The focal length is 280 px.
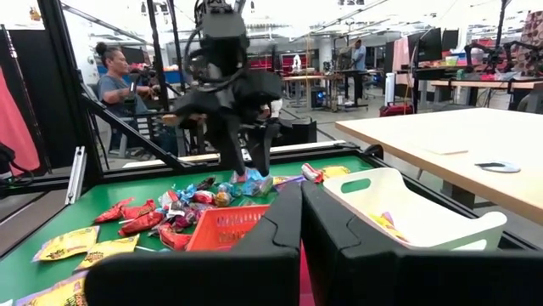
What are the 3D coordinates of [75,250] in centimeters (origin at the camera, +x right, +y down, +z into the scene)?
(-30.5, 15.3, 42.7)

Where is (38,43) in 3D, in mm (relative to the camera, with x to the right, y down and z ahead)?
(-2589, -1209, 3054)

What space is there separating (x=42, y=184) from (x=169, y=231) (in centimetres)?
51.8

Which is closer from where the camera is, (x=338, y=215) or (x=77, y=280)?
(x=338, y=215)

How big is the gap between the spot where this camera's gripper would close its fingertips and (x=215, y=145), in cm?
29.6

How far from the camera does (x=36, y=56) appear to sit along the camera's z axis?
3.079m

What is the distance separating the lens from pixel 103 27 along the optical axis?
13.162 feet

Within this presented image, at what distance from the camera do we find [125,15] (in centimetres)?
415.0

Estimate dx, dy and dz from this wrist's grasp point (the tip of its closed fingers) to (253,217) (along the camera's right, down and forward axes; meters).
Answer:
(-0.037, 0.079, 0.307)

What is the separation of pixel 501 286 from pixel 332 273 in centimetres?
3.5

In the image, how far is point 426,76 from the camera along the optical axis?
11.638 feet

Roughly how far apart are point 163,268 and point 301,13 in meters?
5.417

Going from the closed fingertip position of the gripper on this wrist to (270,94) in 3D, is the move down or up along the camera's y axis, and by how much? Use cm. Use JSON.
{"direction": "up", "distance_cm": 9.7}

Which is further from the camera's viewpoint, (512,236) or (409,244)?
(512,236)

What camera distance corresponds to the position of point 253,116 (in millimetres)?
409

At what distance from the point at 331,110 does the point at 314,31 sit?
4.810 feet

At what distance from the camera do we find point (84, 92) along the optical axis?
66.2cm

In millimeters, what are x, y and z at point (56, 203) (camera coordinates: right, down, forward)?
(-491, 117, 627)

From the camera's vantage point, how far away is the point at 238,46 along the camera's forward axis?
385 millimetres

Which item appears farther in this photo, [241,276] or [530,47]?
[530,47]

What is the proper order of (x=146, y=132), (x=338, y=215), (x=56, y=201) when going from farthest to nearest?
1. (x=146, y=132)
2. (x=56, y=201)
3. (x=338, y=215)

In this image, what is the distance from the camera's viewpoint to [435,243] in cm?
26.3

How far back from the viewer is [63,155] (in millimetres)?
3416

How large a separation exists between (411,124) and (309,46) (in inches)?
172.46

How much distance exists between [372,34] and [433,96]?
75.46 inches

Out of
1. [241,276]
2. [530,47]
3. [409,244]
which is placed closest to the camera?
[241,276]

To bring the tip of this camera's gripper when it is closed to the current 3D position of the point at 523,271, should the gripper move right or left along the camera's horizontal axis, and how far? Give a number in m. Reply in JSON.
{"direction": "right", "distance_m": 0.021}
